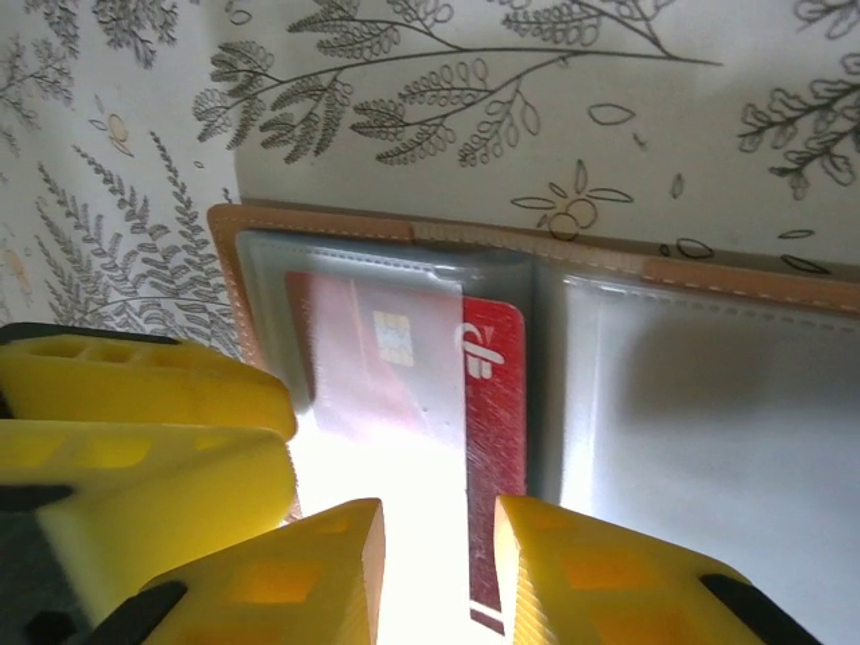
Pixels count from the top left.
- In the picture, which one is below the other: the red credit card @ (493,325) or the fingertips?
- the fingertips
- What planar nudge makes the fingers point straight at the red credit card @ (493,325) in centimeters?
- 0.9 centimetres to the right, then 3.4 centimetres up
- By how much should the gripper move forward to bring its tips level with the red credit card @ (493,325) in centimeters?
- 1.0 centimetres
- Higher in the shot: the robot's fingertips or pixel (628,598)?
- the robot's fingertips
